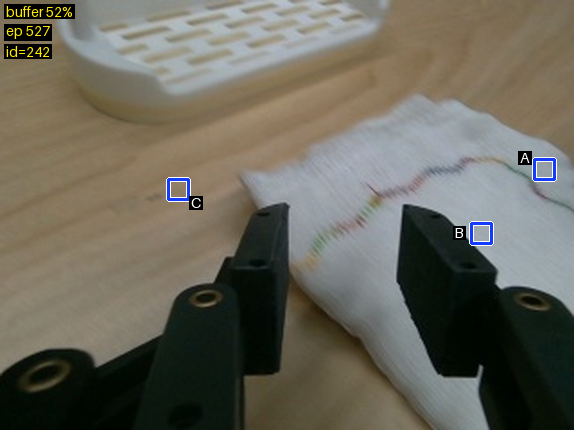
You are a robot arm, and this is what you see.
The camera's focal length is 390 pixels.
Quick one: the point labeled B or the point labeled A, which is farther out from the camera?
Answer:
The point labeled A.
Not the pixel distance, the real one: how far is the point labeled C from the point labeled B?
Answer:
Around 11.1 centimeters.
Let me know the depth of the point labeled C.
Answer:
Around 14.2 centimeters.
